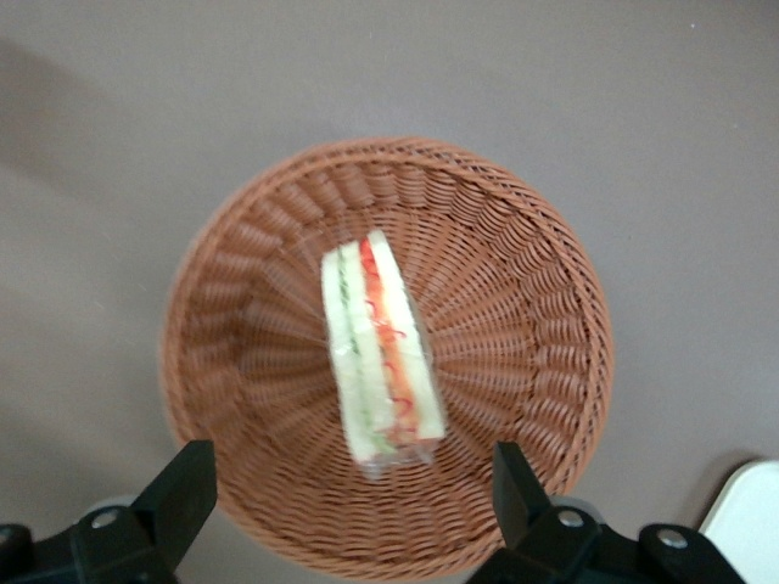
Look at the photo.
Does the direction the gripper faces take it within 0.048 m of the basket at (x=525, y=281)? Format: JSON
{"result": false}
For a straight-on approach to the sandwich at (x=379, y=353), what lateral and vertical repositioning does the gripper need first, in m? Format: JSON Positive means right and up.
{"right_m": 0.006, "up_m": 0.010}
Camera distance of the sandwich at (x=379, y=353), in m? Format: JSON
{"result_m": 0.246}
